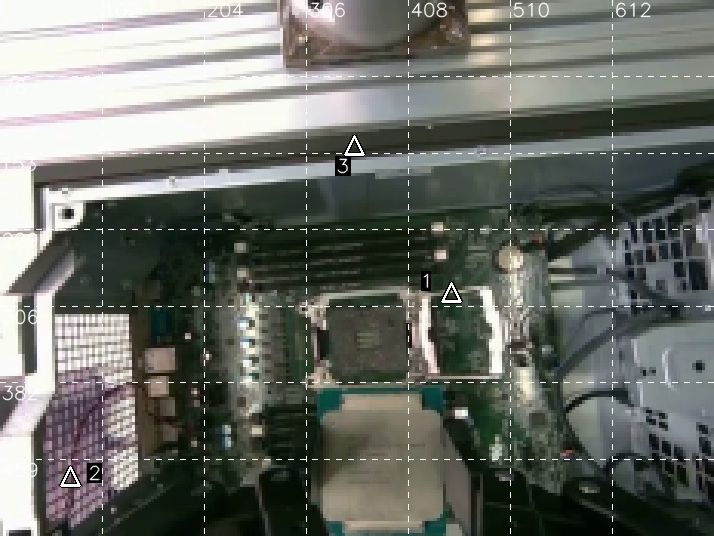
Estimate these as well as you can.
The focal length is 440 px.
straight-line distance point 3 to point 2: 8.7 inches
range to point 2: 9.0 inches
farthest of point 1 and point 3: point 1
